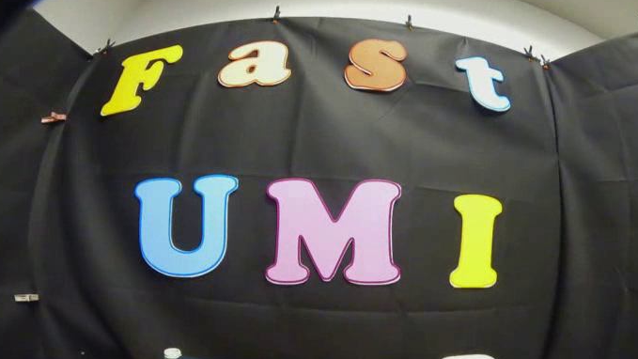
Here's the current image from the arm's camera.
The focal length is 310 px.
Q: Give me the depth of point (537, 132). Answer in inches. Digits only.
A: 36.3
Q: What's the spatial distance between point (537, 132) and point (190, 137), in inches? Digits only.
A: 46.2
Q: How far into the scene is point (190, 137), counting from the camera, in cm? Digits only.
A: 88.8
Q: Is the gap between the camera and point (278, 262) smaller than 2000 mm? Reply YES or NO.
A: YES
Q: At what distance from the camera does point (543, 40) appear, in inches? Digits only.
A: 43.8
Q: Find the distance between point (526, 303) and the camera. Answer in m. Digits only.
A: 0.727
